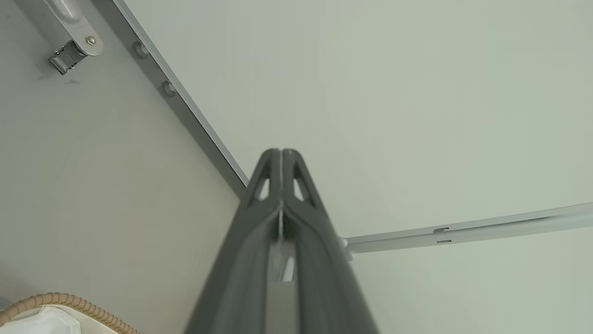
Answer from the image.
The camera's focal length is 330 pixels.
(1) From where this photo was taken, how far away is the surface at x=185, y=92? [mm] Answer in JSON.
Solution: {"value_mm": 661}
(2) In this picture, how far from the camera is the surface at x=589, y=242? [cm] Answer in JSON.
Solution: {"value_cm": 81.1}
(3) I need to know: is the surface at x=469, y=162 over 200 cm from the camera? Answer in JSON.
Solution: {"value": false}
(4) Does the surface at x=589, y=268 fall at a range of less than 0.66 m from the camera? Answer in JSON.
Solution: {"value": false}
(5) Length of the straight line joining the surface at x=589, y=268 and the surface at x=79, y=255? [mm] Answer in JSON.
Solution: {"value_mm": 1154}
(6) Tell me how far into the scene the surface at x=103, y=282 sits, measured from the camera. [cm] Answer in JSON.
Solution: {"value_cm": 50.3}
